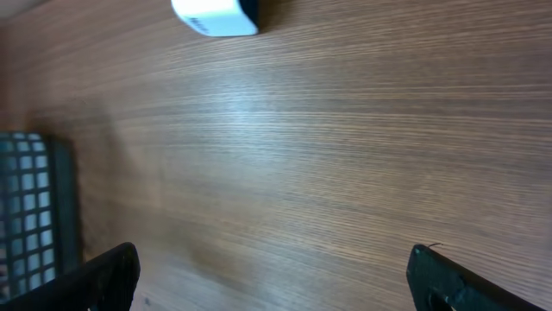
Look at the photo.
Depth aside, aligning with the white scanner @ 216,15 needs a move of 63 mm to the left and 83 mm up.
Measured from the camera, the white scanner @ 216,15 is 299 mm away.
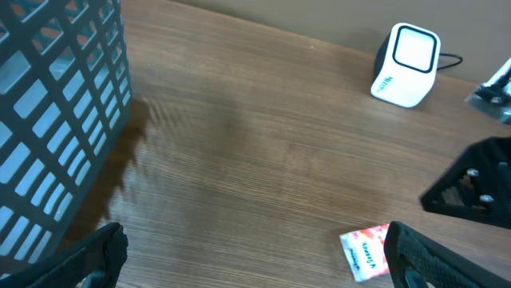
Depth aside, aligning with the grey basket @ 55,120 needs a move of 150 mm to the left and 4 mm up.
Measured from the camera, the grey basket @ 55,120 is 193 mm away.
